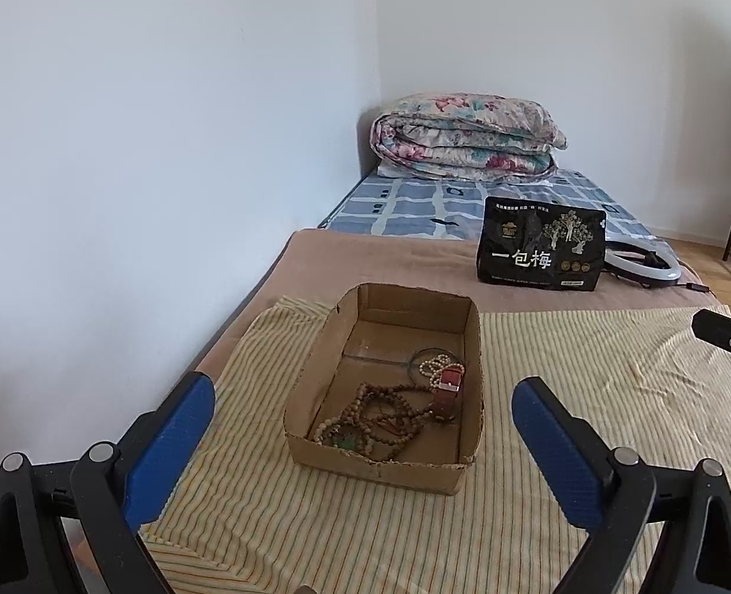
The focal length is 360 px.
z offset pixel (664, 197) from pixel (206, 20) (metres): 1.114
